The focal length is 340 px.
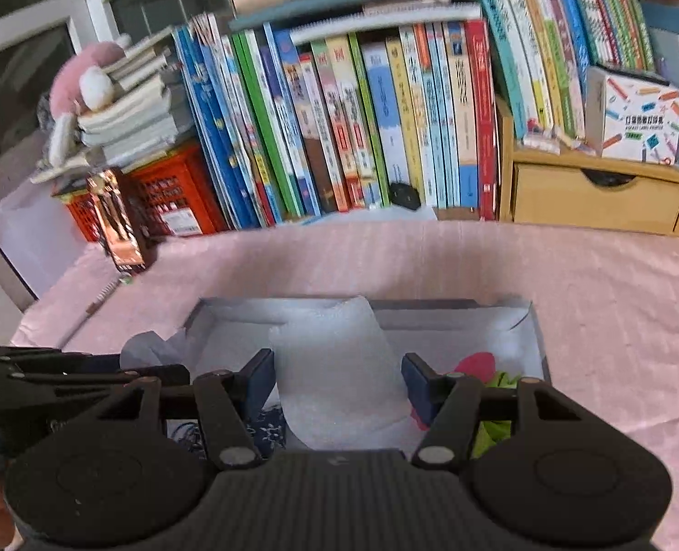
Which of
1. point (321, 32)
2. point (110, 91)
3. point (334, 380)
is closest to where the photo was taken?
point (334, 380)

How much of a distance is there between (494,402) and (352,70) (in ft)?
1.170

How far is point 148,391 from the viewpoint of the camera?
0.244 feet

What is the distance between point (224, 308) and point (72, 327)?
0.283 metres

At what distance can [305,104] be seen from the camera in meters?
0.359

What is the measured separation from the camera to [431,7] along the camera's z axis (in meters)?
0.249

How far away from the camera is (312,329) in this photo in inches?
5.75

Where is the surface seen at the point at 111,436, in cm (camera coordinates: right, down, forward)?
(-4.7, 3.3, 5.3)

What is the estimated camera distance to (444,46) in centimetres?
28.4

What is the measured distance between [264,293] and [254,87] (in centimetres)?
24.0

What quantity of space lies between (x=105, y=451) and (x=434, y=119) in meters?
0.391

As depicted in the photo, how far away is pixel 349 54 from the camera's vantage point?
1.025ft

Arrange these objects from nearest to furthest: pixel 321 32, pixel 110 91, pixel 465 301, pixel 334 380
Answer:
pixel 334 380, pixel 465 301, pixel 321 32, pixel 110 91

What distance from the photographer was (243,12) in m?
0.293

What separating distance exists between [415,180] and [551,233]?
0.181 m

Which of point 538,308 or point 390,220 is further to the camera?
point 390,220

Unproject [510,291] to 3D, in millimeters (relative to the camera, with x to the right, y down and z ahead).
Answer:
(156, 15, 284)

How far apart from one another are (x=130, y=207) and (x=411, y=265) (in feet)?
1.248

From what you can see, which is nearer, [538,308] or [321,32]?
[538,308]

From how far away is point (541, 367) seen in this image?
0.197 m

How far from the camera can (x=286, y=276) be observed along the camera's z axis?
0.367 meters

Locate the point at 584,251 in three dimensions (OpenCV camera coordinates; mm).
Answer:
(260, -26, 295)

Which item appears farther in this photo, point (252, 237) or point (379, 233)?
point (252, 237)
